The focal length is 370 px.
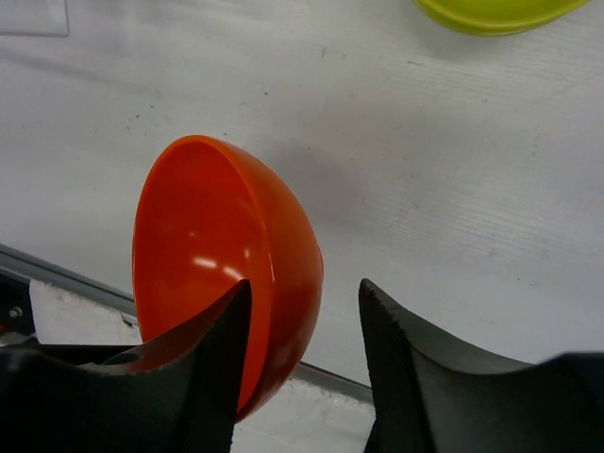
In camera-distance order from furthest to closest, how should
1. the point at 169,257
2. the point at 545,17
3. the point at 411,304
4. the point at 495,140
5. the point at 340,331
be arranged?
the point at 340,331 → the point at 411,304 → the point at 495,140 → the point at 169,257 → the point at 545,17

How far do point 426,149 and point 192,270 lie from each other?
17.6 centimetres

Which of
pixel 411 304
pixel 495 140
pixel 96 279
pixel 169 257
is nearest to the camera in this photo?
pixel 169 257

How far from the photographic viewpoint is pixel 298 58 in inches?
10.42

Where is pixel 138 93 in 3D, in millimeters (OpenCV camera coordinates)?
(-144, -116, 309)

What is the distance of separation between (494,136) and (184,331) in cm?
23.7

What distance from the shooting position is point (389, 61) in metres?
0.25

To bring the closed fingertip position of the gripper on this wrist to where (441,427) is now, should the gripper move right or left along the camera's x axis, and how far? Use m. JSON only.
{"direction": "right", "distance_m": 0.023}

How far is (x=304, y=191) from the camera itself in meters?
0.30

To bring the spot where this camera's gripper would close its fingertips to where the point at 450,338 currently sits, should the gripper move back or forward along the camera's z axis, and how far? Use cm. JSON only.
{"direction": "back", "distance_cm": 6.7}

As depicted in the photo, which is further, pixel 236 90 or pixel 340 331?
pixel 340 331

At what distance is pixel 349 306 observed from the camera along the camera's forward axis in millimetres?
321

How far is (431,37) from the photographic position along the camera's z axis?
237 mm

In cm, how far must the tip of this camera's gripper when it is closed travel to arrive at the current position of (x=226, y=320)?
5.2

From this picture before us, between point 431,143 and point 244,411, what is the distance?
0.21 metres

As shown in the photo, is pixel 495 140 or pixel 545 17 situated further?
pixel 495 140

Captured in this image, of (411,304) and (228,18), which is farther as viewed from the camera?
(411,304)

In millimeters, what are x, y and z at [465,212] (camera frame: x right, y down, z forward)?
(113, -14, 268)

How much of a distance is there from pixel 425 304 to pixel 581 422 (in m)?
0.28

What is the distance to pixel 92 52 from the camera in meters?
0.31

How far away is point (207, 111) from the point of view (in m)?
0.30

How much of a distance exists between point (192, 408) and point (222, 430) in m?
0.03

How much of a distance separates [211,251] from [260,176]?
86mm

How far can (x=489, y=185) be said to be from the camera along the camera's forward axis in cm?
25.8

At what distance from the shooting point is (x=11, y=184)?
0.39m

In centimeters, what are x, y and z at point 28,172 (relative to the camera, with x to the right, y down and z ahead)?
(-28.5, -6.1, 37.3)

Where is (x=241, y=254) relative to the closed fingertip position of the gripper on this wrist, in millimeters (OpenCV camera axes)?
(-37, -5, 61)
